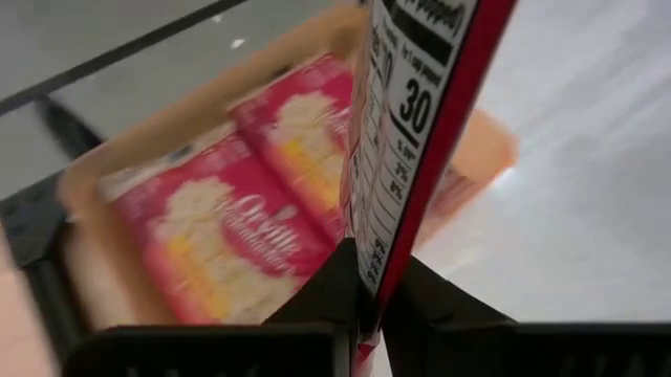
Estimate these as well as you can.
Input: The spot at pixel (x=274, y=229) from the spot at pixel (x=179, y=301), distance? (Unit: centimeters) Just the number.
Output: 7.6
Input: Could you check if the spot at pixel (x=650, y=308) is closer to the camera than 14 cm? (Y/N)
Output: N.
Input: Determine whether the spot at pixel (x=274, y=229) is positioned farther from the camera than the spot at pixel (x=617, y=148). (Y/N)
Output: N.
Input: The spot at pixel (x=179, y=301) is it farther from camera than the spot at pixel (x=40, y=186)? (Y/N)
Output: N.
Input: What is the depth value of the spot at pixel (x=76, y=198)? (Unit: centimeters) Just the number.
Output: 23.0
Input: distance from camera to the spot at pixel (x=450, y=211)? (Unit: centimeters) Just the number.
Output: 23.6
